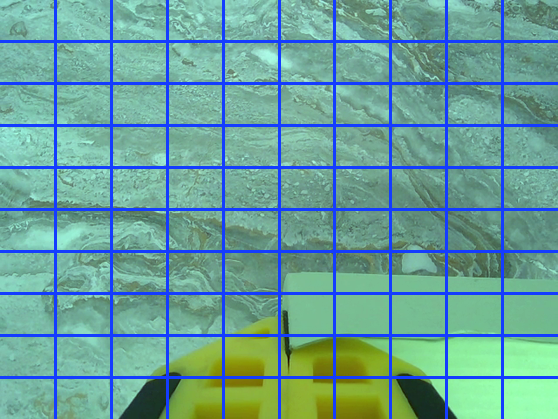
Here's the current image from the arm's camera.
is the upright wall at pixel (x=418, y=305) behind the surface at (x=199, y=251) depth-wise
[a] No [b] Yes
a
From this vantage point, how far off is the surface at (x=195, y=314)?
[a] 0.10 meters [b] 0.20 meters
b
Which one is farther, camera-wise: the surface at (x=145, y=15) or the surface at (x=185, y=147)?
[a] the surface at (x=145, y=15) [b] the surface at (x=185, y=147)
a
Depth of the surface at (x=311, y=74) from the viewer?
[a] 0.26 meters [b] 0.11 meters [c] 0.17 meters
a
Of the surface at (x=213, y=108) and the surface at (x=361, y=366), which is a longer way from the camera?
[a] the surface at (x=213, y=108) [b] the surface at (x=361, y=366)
a
